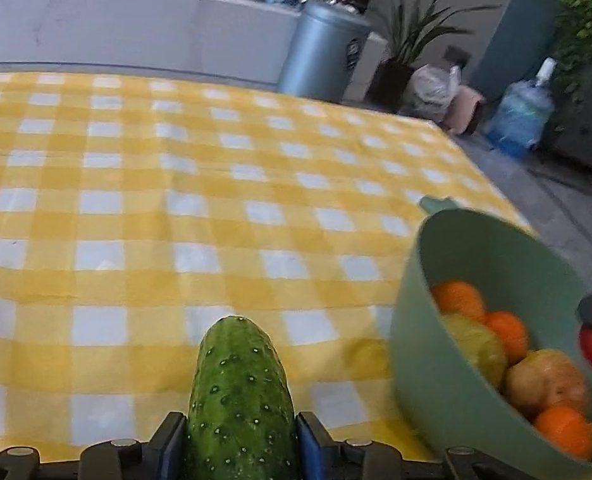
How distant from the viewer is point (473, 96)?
6.684ft

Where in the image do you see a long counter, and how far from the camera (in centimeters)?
(53, 33), 132.2 centimeters

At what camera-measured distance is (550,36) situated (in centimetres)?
223.2

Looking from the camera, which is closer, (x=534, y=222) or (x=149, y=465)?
(x=149, y=465)

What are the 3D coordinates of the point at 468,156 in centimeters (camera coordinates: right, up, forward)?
(77.3, 39.1, 200.3)

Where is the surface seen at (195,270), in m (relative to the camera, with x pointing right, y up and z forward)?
(-0.062, -0.018, 0.287)

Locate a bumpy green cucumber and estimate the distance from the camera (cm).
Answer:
[241,431], 11.5 cm

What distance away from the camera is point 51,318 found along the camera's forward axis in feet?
0.729

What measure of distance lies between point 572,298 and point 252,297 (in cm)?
23.7

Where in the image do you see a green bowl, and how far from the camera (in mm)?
[444,386], 202 mm

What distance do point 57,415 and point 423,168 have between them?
18.50 inches

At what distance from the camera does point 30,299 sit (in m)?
0.226

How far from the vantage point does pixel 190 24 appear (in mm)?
1496

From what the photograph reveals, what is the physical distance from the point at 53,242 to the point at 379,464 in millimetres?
247

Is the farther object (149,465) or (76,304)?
(76,304)

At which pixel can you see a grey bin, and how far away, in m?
(320, 48), 1.491 m

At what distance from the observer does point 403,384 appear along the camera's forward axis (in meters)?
0.239

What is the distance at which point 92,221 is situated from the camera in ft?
0.950

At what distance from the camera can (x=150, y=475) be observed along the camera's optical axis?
8.9cm

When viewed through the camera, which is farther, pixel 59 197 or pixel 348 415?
pixel 59 197

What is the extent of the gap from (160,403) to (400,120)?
1.828 feet
